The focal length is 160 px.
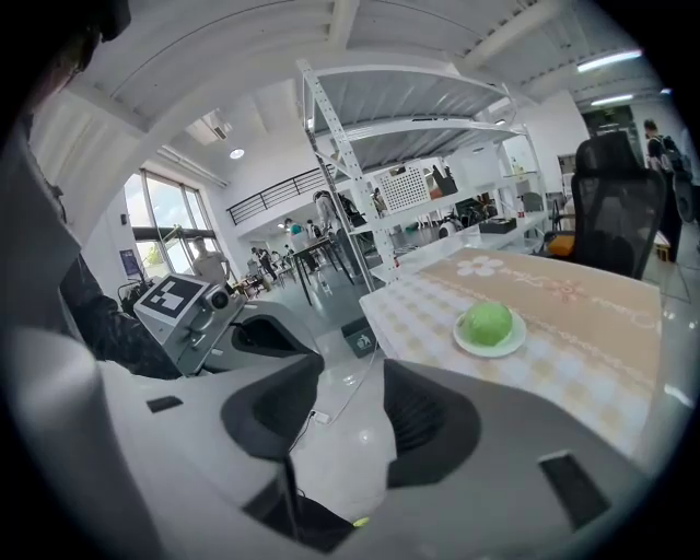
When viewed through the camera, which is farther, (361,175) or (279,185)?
(279,185)

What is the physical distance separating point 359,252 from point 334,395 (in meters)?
1.137

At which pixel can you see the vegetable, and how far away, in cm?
(486,323), 25.8 cm

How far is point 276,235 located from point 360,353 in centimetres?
586.9

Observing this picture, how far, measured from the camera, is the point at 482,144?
64.6 cm

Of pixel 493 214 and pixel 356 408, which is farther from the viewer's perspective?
pixel 493 214

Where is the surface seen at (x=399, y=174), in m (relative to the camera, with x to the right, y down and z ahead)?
(0.232, -0.490, 0.713)

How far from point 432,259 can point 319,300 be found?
1.723 metres

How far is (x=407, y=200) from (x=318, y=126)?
0.912m

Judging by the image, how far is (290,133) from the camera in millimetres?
4684

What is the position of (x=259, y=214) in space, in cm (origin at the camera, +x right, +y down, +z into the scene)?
(-350.0, -230.7, 562.0)

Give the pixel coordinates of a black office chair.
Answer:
[618, 207]

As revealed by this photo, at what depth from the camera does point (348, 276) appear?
90.76 inches

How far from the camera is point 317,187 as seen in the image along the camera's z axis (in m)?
5.635

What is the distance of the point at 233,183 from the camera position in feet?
16.370

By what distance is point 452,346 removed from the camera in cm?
30.4

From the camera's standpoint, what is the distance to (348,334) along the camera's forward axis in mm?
1378

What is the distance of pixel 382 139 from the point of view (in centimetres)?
74.0

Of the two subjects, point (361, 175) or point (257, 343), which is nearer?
point (257, 343)
